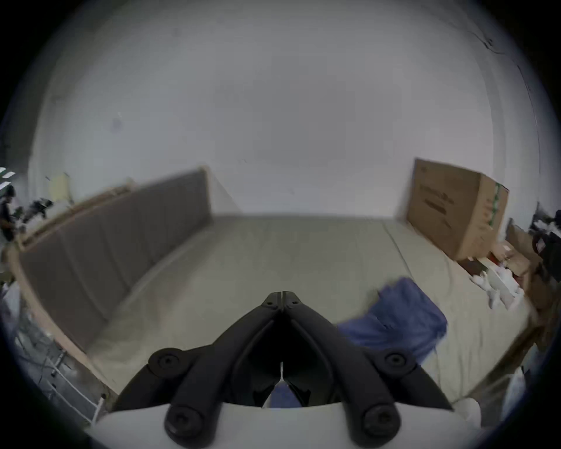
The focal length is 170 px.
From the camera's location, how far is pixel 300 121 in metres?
0.916

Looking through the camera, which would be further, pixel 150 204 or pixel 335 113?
pixel 335 113

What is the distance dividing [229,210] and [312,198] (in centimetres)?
60.1

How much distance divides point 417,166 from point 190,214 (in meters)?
1.580

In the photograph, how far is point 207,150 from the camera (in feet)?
3.358

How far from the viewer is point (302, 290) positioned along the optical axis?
51.2cm

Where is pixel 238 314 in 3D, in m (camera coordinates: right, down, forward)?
(-0.118, 0.254, 0.419)

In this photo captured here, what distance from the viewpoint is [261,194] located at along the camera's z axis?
112.8 cm

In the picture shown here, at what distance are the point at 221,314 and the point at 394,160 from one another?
1.322 meters

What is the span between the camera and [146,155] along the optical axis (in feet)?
3.414

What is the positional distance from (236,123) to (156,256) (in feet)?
3.019

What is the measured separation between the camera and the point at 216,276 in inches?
22.46

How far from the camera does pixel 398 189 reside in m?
1.027

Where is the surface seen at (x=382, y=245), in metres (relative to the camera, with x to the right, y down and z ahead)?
(0.520, 0.103, 0.749)

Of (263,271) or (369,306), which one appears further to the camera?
(263,271)

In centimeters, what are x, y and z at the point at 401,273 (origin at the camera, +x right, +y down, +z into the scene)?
(48.7, 19.5, 54.1)

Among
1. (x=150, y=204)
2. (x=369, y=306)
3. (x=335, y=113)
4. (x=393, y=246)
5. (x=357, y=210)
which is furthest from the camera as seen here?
(x=357, y=210)

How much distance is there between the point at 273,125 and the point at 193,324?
43.04 inches

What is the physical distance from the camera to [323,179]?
1.056m

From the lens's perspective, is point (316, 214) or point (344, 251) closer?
point (344, 251)

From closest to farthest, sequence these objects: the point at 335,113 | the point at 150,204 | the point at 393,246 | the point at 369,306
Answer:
the point at 369,306 < the point at 150,204 < the point at 393,246 < the point at 335,113

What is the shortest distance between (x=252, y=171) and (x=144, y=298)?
94.1cm

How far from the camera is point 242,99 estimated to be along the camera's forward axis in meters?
0.877
